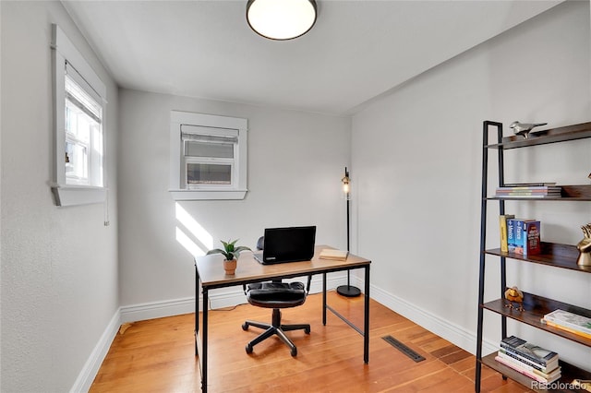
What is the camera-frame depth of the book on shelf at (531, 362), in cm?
157.4
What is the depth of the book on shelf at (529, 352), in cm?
161.8
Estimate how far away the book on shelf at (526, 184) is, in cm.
156.2
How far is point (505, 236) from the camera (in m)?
1.733
